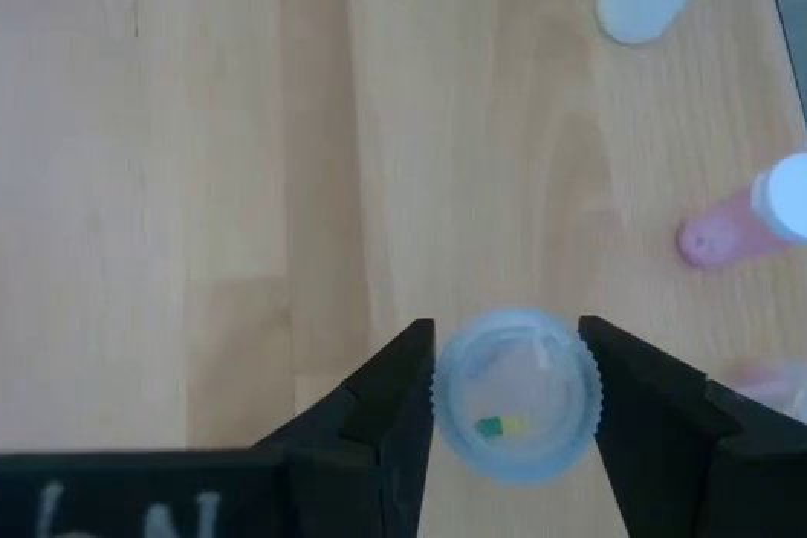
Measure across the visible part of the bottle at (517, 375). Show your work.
True size ≈ 3.0 cm
Endpoints: (517, 309), (517, 482)
Apparent size = 482 - 309 = 173 px
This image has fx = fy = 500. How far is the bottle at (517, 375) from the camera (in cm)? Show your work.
Depth = focal length * true size / apparent size = 500 * 3.0 / 173 = 8.7 cm
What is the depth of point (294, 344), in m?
0.234
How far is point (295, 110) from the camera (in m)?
0.256
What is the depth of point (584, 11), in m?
0.228
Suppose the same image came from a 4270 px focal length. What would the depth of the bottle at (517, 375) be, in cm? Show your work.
Depth = focal length * true size / apparent size = 4270 * 3.0 / 173 = 74.0 cm
